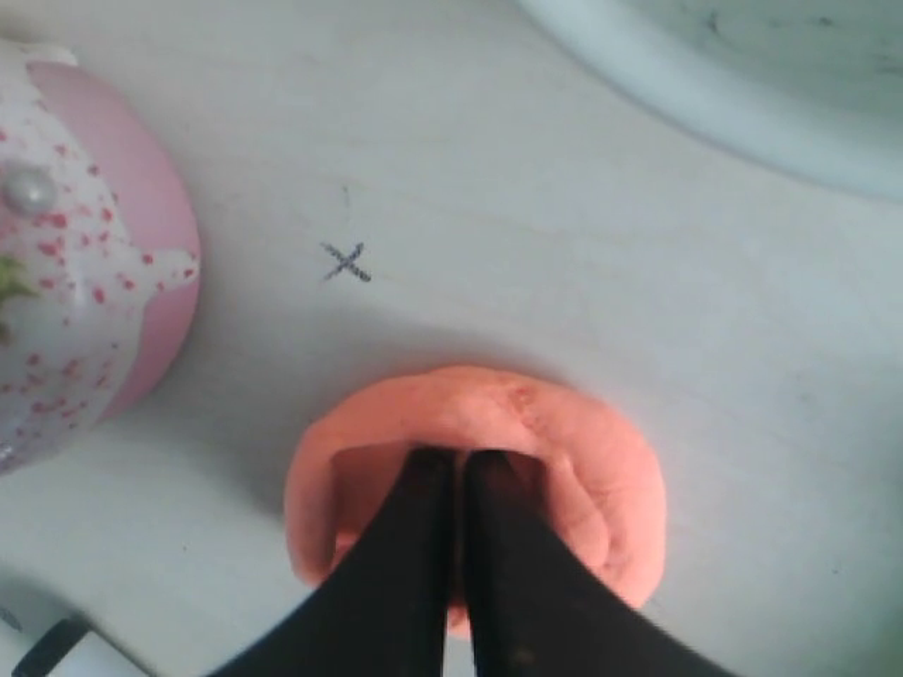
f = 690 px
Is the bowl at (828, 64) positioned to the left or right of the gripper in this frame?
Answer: Going by the photo, right.
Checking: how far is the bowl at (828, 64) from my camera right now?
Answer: Looks like 3.7 in.
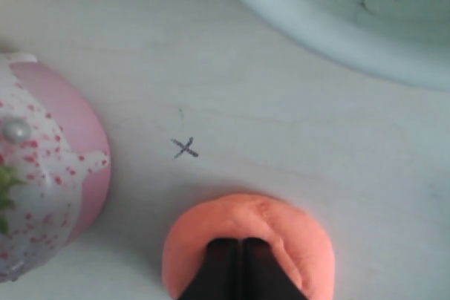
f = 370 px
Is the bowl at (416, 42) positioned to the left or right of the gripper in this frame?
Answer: Going by the photo, right.
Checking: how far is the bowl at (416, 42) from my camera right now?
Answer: Looks like 2.6 in.
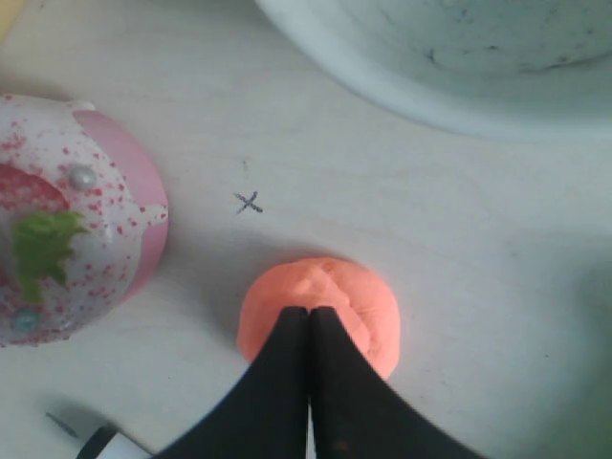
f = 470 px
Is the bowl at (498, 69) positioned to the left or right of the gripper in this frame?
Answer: Going by the photo, right.
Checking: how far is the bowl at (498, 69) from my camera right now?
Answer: Looks like 4.7 in.
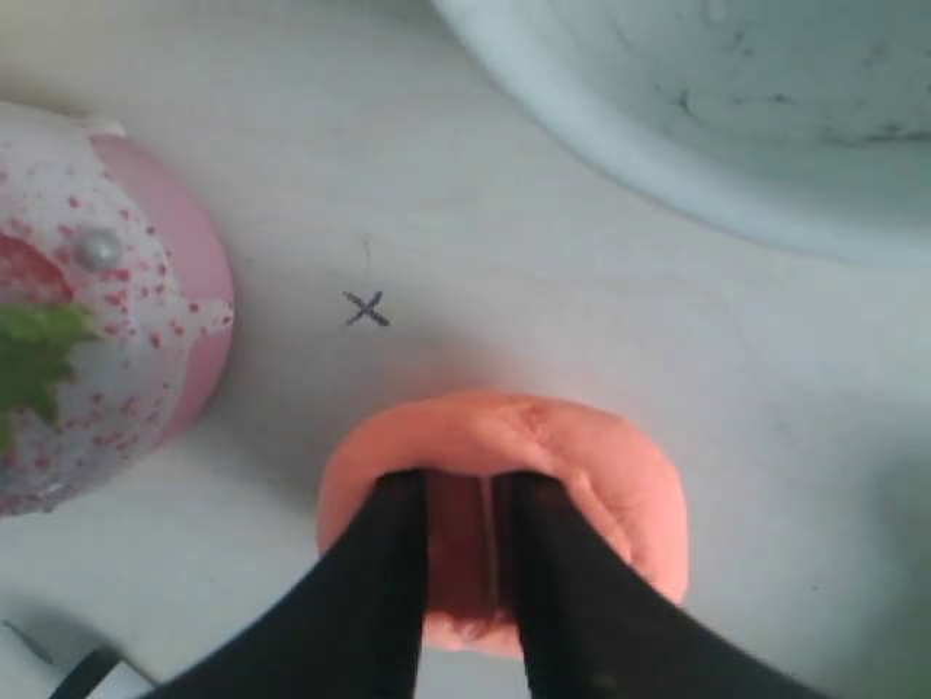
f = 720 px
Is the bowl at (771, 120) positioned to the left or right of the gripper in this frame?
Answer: Going by the photo, right.
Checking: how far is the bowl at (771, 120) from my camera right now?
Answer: Looks like 4.5 in.
